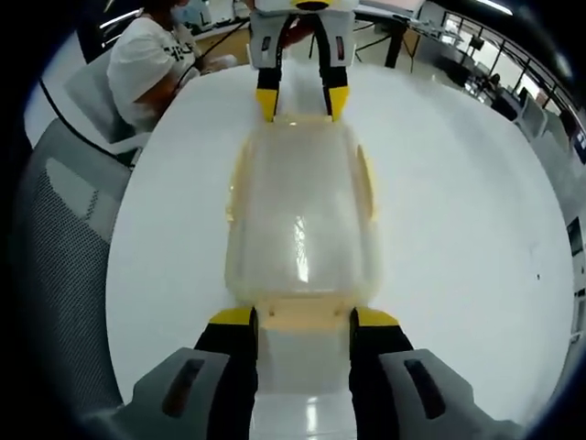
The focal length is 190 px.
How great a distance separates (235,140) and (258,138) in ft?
0.086

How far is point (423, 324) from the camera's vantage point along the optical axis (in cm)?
11.6

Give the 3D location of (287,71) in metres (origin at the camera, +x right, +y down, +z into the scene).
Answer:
(-0.024, -0.269, 0.269)

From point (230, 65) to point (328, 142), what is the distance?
0.624m

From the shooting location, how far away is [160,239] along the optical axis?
0.145m

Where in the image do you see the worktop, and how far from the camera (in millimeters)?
[459, 229], 147 millimeters

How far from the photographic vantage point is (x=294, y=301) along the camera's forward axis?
0.121 meters

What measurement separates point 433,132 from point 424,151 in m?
0.062

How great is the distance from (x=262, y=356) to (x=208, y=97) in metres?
0.345

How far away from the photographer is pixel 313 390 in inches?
3.91

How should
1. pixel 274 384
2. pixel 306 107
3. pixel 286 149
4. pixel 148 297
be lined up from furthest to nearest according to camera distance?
pixel 306 107, pixel 286 149, pixel 148 297, pixel 274 384

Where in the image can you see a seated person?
[151, 59]

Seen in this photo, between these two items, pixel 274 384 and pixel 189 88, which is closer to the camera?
pixel 274 384

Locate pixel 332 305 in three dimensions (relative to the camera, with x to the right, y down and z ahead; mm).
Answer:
(21, 53, 117)

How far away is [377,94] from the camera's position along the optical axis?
0.238 m

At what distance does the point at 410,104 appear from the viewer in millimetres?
233

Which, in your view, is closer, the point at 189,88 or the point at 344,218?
the point at 344,218

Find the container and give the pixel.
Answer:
[302,220]

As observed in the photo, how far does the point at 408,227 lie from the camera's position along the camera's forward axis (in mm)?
148

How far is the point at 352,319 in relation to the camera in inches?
3.80
